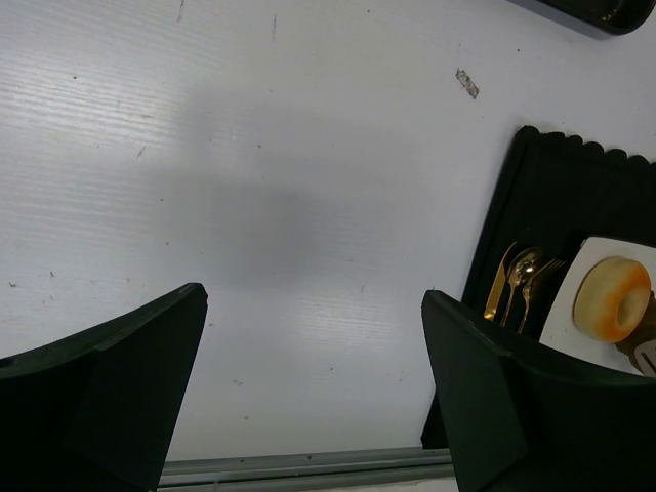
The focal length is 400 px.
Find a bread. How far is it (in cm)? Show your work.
Pixel: (613, 294)
Endpoints: (597, 338), (628, 259)
Size in pixels = √((628 - 597)² + (338 - 259)²) = 85 px
Real size ≈ 9.2 cm
Distance from the camera = focal length · real size / size in pixels = 400 · 9.2 / 85 = 43.3 cm
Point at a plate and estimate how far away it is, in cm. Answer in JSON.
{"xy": [561, 335], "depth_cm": 45.7}
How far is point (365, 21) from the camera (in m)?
0.311
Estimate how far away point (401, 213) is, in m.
0.368
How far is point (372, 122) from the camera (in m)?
0.336
